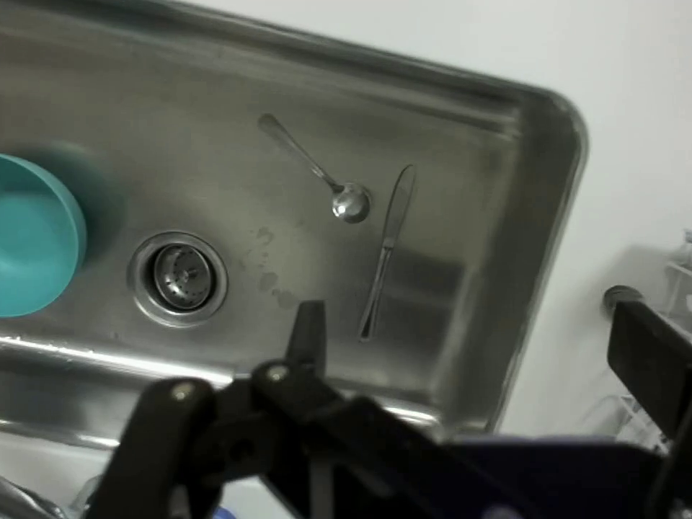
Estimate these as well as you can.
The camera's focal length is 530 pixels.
Edge to edge, the drain at column 178, row 276 spans 115 millimeters.
The Euclidean distance from the spoon at column 348, row 193 to the drain at column 178, row 276 measures 232 millimeters.
The spoon is at a depth of 596 millimeters.
